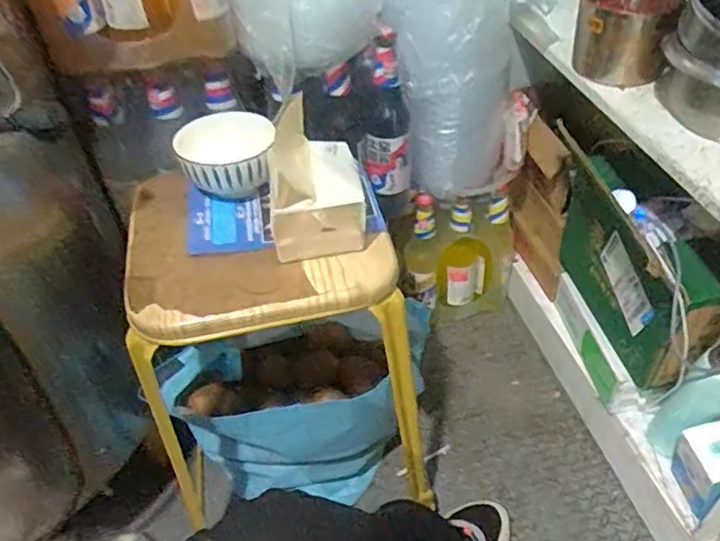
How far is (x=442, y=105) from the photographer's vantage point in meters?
0.913

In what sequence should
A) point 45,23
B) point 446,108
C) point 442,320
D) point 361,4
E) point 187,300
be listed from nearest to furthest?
point 187,300
point 45,23
point 361,4
point 446,108
point 442,320

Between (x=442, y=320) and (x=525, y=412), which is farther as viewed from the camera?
(x=442, y=320)

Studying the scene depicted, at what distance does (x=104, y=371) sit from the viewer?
843 mm

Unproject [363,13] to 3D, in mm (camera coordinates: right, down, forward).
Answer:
(7, -309, 782)

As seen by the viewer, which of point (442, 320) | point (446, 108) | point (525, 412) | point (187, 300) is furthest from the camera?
point (442, 320)

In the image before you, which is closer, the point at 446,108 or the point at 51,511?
the point at 51,511

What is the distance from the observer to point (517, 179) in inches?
41.33

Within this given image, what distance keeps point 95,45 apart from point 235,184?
223 millimetres

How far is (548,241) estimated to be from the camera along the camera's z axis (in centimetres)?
105.9

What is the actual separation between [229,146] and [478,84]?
0.372m

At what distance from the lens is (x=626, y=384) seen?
33.26 inches

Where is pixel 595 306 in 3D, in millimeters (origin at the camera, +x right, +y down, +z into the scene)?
(356, 54, 908)

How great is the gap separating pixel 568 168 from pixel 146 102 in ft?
1.997

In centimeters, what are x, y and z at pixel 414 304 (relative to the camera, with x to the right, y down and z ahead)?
(7.8, 4.9, 87.3)

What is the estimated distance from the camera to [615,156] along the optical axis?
86.0 cm

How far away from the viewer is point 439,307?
45.96 inches

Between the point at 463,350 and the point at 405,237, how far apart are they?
9.34 inches

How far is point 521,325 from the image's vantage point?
1.153 meters

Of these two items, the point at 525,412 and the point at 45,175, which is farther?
the point at 525,412

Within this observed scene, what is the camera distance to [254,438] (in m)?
0.786

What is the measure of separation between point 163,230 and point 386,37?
36.6 cm

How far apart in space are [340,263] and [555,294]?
545 mm
